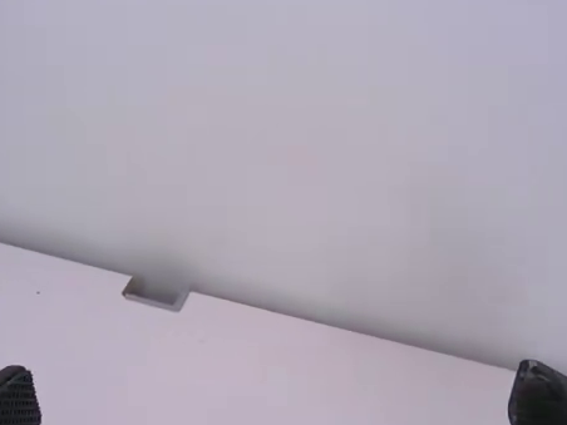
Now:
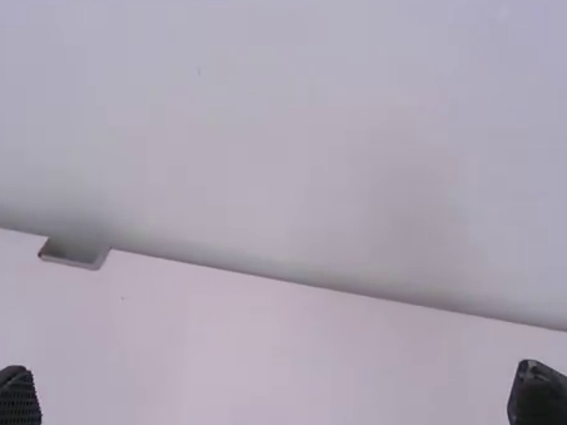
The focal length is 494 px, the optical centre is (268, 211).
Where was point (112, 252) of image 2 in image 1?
[192, 294]
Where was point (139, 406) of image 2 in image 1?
out of view
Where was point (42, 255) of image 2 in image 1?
[125, 293]
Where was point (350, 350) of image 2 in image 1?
[429, 409]
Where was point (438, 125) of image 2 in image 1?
[529, 188]
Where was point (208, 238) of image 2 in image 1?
[286, 286]
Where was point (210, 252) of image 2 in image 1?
[286, 299]
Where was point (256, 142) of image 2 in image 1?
[343, 196]
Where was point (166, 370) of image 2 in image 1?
[246, 418]
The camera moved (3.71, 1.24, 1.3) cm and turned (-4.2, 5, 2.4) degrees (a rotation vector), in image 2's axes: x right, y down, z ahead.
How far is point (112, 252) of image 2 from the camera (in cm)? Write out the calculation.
In image 1: (192, 294)
Lens distortion: small
Corrected for the turn = (192, 294) rotated by (4.2, -5, -2.4) degrees = (151, 262)
Disparity in x = 151 - 112 = 39 px
Pixels from centre = 151 - 268 = -117 px
Depth = (focal length * move right - pixels from centre * move ahead) / disparity = (494 * 3.71 - (-117) * 1.3) / 39 = (1832.74 - (-152.1)) / 39 = 1984.84 / 39 = 50.9 cm
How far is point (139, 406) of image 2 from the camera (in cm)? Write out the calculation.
In image 1: out of view, so can't triangulate
Depth ≈ 38.0 cm
